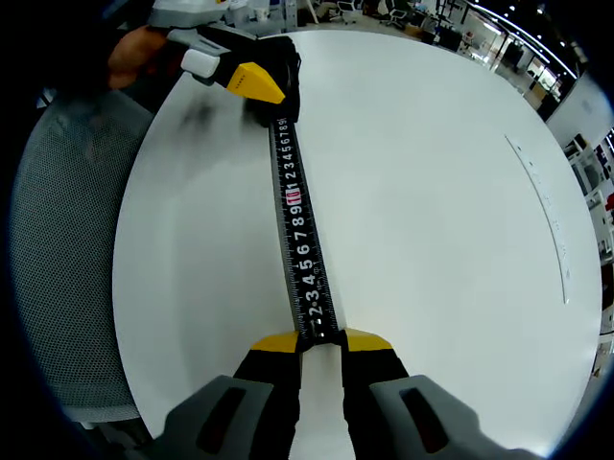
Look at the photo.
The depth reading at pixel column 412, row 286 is 0.136 meters.
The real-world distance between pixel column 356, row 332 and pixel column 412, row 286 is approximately 0.063 meters.
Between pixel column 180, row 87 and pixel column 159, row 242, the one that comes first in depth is pixel column 159, row 242.
